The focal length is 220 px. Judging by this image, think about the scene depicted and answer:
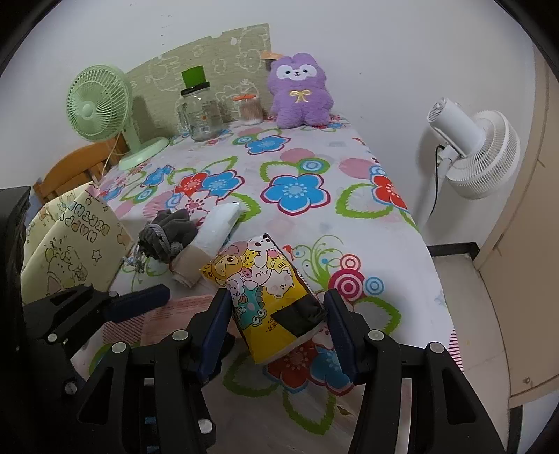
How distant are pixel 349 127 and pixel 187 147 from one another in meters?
0.37

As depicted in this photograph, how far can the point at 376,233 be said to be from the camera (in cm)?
18.6

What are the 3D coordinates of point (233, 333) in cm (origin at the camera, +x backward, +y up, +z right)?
(-13.7, -6.5, -3.1)

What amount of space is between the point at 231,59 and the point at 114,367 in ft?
2.10

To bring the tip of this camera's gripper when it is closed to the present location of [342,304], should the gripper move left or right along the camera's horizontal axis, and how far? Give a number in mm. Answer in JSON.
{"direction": "right", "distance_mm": 31}

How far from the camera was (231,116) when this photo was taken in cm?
54.0

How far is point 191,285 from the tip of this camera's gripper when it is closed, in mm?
84

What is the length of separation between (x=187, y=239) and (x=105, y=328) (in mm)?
129

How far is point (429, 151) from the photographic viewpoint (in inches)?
21.45

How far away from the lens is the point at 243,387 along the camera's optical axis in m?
0.11

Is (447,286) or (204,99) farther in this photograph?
(447,286)

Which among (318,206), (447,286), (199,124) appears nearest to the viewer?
(318,206)

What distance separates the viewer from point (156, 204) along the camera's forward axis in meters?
0.28

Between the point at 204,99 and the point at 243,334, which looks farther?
the point at 204,99

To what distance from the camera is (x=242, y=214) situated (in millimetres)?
230

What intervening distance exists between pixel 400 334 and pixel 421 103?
663 millimetres

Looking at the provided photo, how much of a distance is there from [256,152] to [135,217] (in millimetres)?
225

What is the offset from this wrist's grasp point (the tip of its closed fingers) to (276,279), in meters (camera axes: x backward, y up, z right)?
(0.011, 0.014, -0.002)

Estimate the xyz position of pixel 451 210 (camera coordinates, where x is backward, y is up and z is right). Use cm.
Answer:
(-71.2, 12.8, 76.2)

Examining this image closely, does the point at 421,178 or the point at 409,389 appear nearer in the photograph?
the point at 409,389

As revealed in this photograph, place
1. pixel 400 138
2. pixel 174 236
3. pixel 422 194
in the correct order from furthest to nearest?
pixel 422 194 > pixel 400 138 > pixel 174 236

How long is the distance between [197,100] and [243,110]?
0.12m

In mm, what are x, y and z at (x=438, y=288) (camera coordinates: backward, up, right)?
(-136, -40, 130)

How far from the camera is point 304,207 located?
0.22 metres

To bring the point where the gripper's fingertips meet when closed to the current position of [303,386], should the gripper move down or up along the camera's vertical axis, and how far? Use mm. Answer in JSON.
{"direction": "down", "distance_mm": 54}

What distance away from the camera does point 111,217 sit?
0.19 metres

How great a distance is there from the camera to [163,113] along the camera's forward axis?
520mm
